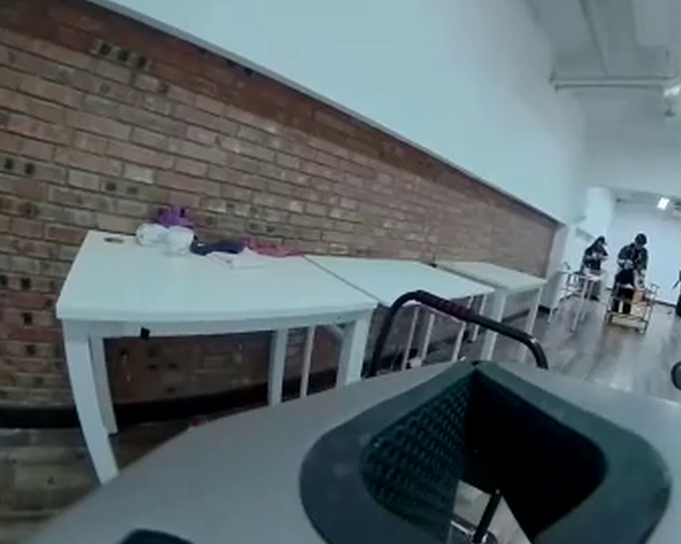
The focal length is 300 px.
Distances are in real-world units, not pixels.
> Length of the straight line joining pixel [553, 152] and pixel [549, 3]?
~154.1 centimeters.
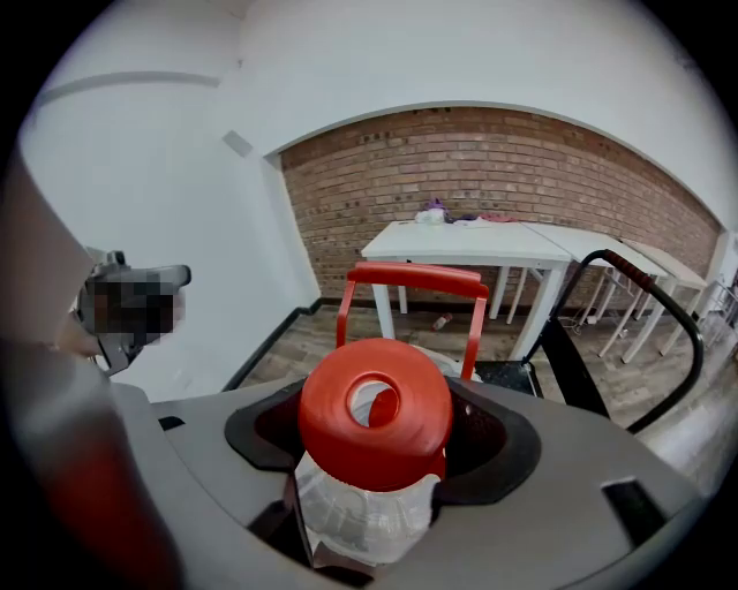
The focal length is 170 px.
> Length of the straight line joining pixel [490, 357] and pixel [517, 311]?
~53.2 centimeters.
